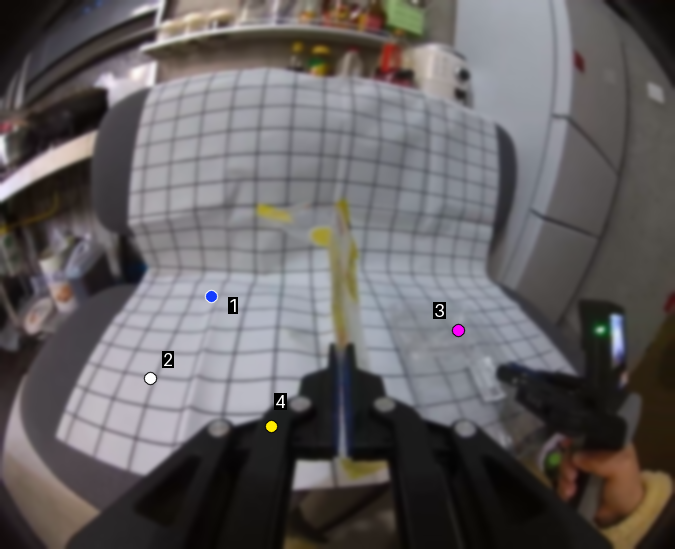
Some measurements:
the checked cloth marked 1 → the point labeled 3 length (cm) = 36.3
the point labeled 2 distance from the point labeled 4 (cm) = 24.1
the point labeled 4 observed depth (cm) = 6.8
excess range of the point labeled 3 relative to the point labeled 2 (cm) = 12.6
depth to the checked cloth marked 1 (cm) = 35.3
